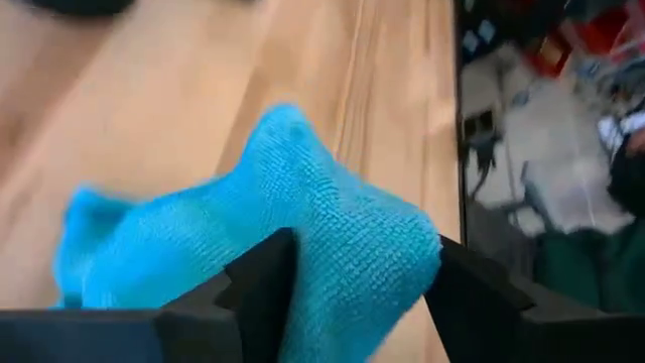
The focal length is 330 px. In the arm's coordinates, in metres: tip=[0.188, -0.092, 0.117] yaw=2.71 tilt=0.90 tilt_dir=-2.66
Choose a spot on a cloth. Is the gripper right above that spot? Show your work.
Cloth: pixel (343, 252)
Going straight down, the gripper lands at: (355, 241)
Offset right in the image ≈ -0.018 m
Offset up in the image ≈ -0.006 m
Image right, in the arm's axes = (cos(yaw), sin(yaw)) = (cos(2.71), sin(2.71)) = (-0.908, 0.418)
Image up, in the arm's axes = (-sin(yaw), cos(yaw)) = (-0.418, -0.908)
Move = offset right × image right + offset up × image up = -0.018 × (-0.908, 0.418) + (-0.006) × (-0.418, -0.908) = (0.019, -0.002) m
Goal = tip + move = (0.188, -0.092) + (0.019, -0.002) = (0.207, -0.094) m
Length of the move = √(0.019² + (-0.002)²) = 0.019 m
Lined up (within 0.02 m)? 0.019 < 0.02, so yes
